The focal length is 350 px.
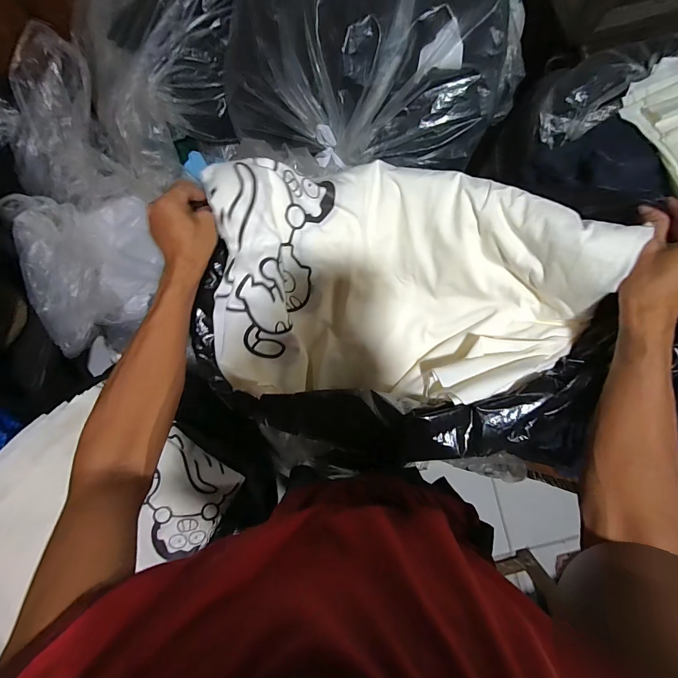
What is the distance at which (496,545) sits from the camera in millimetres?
1420

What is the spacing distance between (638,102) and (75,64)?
1.285 meters

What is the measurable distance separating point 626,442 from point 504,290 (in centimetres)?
22.4

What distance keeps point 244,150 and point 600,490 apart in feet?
2.728

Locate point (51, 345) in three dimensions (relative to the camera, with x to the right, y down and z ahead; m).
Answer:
(-0.846, 0.019, 1.028)

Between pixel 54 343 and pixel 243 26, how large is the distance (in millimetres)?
964

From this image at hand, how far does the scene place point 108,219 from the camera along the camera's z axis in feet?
3.193

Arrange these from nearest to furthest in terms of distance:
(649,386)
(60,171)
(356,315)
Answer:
(649,386), (356,315), (60,171)

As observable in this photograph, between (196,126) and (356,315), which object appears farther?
(196,126)

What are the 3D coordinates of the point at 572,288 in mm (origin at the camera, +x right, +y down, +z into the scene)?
(263, -57, 393)

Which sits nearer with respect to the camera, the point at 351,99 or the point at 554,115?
the point at 351,99

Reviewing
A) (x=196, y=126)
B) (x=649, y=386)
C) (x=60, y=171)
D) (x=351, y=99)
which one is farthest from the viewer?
(x=60, y=171)

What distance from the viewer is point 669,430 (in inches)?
12.75

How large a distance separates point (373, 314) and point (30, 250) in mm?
944

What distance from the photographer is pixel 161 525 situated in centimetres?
68.6

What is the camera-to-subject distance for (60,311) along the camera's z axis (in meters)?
0.954

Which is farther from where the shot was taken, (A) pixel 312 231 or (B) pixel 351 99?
(B) pixel 351 99

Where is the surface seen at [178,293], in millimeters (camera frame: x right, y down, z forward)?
(-184, -52, 401)

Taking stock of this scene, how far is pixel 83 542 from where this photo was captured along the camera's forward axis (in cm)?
27.2

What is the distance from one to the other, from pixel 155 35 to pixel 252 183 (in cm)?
71.1

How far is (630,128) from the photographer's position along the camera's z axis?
646 millimetres

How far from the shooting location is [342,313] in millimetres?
558

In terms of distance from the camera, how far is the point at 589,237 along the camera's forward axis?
36.0 cm
